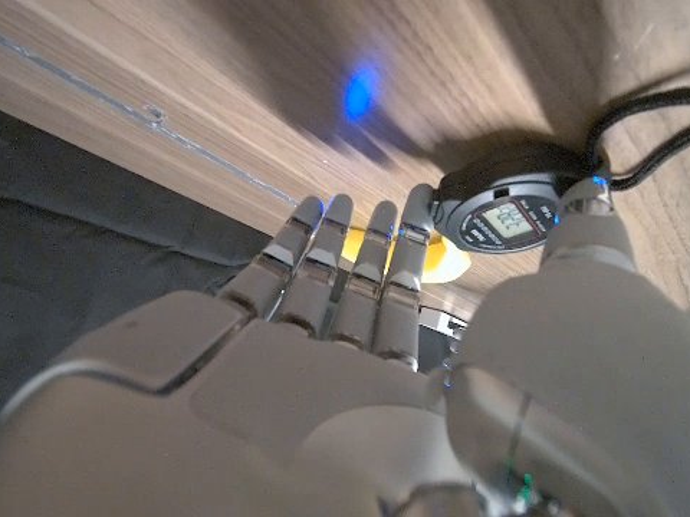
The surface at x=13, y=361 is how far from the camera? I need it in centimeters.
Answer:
42.0 cm
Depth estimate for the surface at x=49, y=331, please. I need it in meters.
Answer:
0.435 m
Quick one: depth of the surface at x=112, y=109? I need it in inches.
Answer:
10.6 in
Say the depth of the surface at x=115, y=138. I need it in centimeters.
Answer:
34.3 cm
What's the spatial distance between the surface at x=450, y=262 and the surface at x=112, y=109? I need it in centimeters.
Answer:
29.3 cm
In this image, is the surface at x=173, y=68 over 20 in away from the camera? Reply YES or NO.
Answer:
NO
